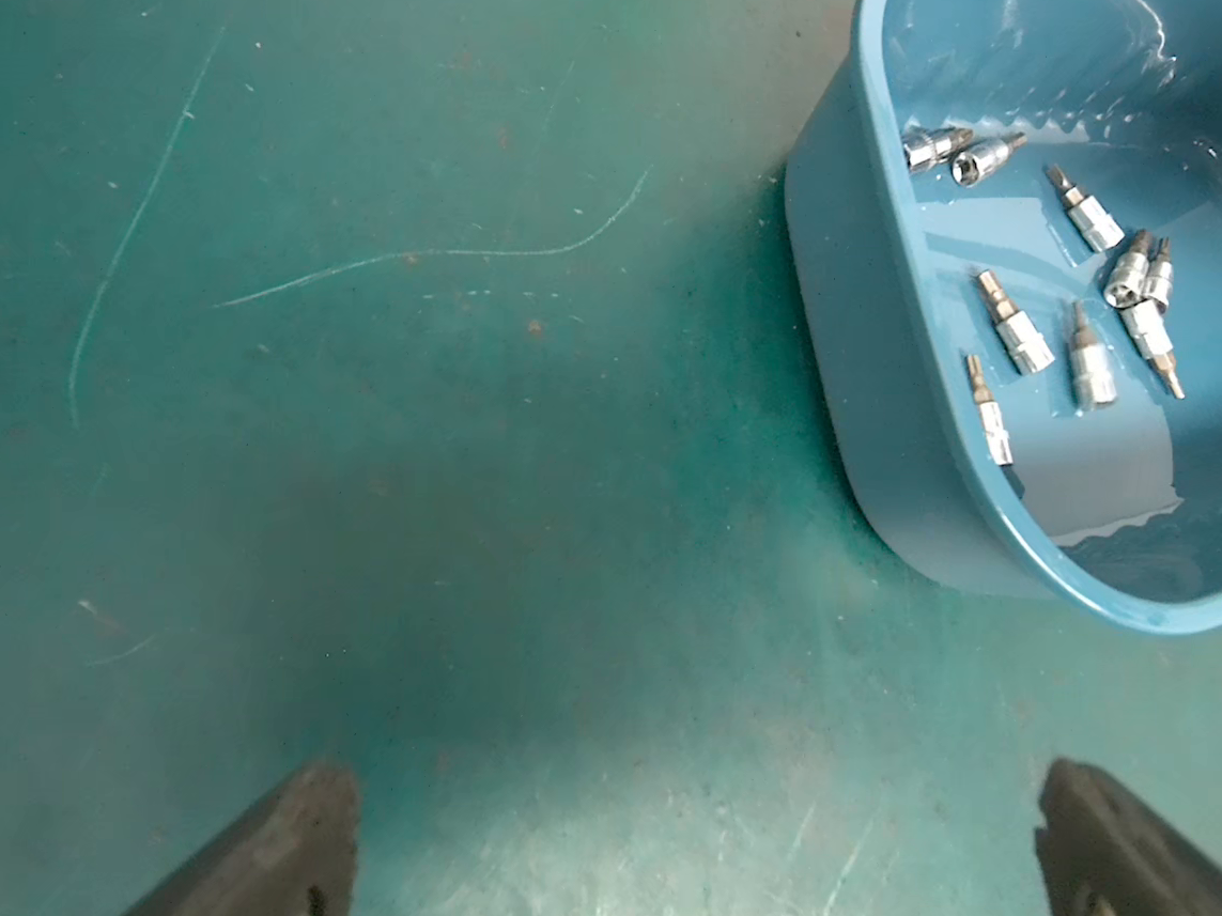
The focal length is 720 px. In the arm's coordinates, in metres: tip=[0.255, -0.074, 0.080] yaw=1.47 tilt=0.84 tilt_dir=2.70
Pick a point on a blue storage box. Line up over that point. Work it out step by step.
Blue storage box: at (1221, 92)
Going straight down, the gripper lands at: (589, 747)
Error right in the image ≈ 0.218 m
Error up in the image ≈ 0.200 m
Image right, in the arm's axes = (cos(yaw), sin(yaw)) = (cos(1.47), sin(1.47)) = (0.101, 0.995)
Image up, in the arm's axes = (-sin(yaw), cos(yaw)) = (-0.995, 0.101)
Move = error right * image right + error up * image up = 0.218 * (0.101, 0.995) + 0.200 * (-0.995, 0.101) = (-0.177, 0.237) m
Goal = tip + move = (0.255, -0.074) + (-0.177, 0.237) = (0.078, 0.163) m
Distance to move = sqrt((-0.177)^2 + 0.237^2) = 0.296 m
Lined up already (within 0.02 m)? 0.296 >= 0.02, so no
